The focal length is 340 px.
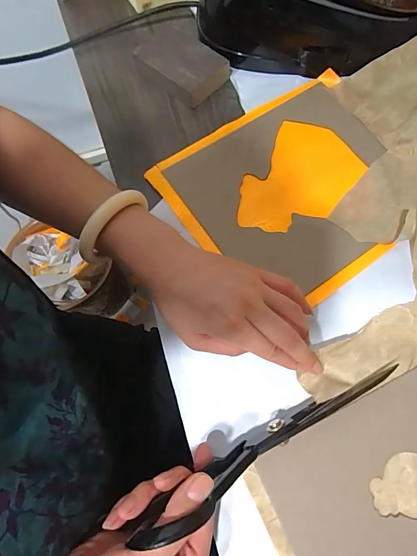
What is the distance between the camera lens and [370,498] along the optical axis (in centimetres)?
27.1

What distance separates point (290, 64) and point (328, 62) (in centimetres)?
4.5

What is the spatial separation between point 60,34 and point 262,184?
0.388m

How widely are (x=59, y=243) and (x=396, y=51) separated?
2.728ft

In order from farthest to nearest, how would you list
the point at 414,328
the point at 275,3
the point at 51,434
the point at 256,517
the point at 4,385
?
the point at 275,3
the point at 414,328
the point at 256,517
the point at 51,434
the point at 4,385

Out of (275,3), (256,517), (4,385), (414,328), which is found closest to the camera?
(4,385)

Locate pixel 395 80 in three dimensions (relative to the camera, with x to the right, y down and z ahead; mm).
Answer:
(234, -244, 402)

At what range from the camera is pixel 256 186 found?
0.378 m

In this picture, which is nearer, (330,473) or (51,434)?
(51,434)

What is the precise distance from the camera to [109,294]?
3.115 ft

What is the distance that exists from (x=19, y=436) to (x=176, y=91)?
1.234 feet

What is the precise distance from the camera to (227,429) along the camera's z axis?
0.299 m

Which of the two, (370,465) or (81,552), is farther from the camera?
(370,465)

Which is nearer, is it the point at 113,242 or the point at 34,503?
the point at 34,503

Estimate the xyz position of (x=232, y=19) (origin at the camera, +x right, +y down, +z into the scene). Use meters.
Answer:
(0.033, -0.316, 0.416)

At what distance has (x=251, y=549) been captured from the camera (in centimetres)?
26.7

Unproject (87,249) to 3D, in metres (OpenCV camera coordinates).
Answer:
(-0.104, -0.025, 0.315)

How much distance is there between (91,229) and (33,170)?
2.96 inches

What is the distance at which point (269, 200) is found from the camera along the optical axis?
371mm

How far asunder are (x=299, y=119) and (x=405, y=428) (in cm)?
34.7

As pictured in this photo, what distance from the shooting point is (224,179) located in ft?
1.248

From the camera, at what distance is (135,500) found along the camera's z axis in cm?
24.7

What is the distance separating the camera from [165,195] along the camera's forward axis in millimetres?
378
